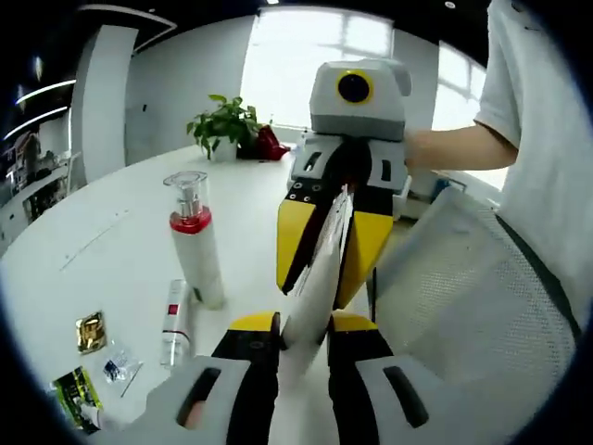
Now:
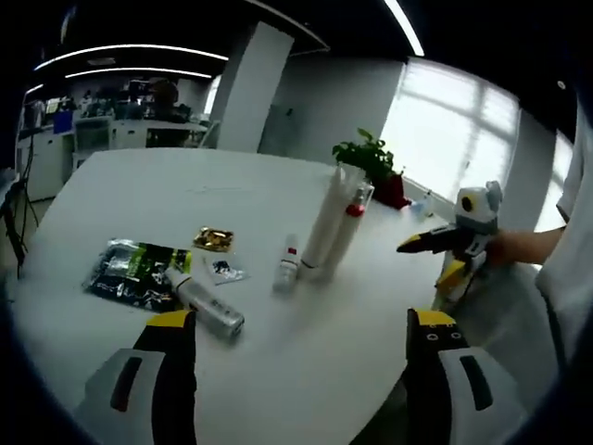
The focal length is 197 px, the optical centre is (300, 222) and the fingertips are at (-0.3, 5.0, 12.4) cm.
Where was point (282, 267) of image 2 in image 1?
[166, 342]
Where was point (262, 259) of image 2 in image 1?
[146, 329]
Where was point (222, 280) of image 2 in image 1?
[123, 387]
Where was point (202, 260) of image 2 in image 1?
[97, 369]
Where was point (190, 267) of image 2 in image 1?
[93, 387]
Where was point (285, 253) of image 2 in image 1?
[166, 316]
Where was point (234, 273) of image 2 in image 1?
[125, 373]
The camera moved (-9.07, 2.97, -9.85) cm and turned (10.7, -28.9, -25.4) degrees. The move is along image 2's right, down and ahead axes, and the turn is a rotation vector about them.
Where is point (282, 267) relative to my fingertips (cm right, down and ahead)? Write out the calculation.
Match in image 1: (166, 342)
Lens distortion: too large to triangulate
Estimated depth: about 28.3 cm
Right of the camera = (x - centre x) * depth / focal length = (282 - 300) * 28.3 / 197 = -2.6 cm
Down from the camera = (y - centre y) * depth / focal length = (267 - 222) * 28.3 / 197 = 6.5 cm
From the fingertips = (right, down, depth) - fingertips = (-2.6, 6.5, 28.3) - (-0.3, 5.0, 12.4) = (-2.3, 1.5, 15.9) cm
Between the fingers? no
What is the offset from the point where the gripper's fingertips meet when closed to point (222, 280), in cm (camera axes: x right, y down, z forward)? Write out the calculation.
Match in image 1: (123, 387)
Lens distortion: too large to triangulate
Estimated depth: about 25.2 cm
Right of the camera: about -10.9 cm
Down from the camera: about 8.1 cm
From the fingertips = (right, down, depth) - fingertips = (-10.9, 8.1, 25.2) - (-0.3, 5.0, 12.4) = (-10.6, 3.1, 12.8) cm
Between the fingers? no
